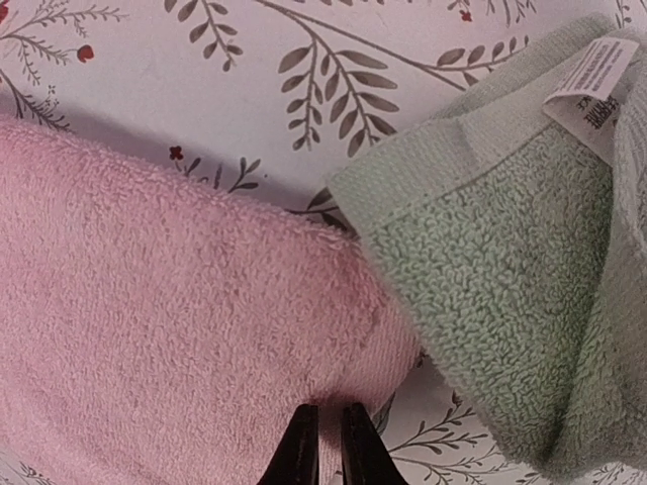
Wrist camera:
<question>Could you check if the surface at column 424, row 233 is closer to the camera than 5.4 inches? Write 1 for yes and 0 for no.</question>
<answer>1</answer>
<question>Could you check if the surface at column 65, row 27 is closer to the camera than 1.9 inches? Write 1 for yes and 0 for no.</question>
<answer>0</answer>
<question>Could you check if the surface at column 265, row 291 is closer to the camera than 6.4 inches? Write 1 for yes and 0 for no.</question>
<answer>1</answer>
<question>Could you check if the surface at column 259, row 70 is closer to the camera than 7 inches? Write 1 for yes and 0 for no.</question>
<answer>1</answer>
<question>Could you check if the surface at column 263, row 391 is closer to the camera than 9 inches? Write 1 for yes and 0 for no.</question>
<answer>1</answer>
<question>Could you check if the surface at column 405, row 295 is closer to the camera than 1 inch? Write 1 for yes and 0 for no.</question>
<answer>0</answer>
<question>The surface at column 62, row 73 — depth in inches?</question>
<answer>Roughly 3.0 inches from the viewpoint.</answer>
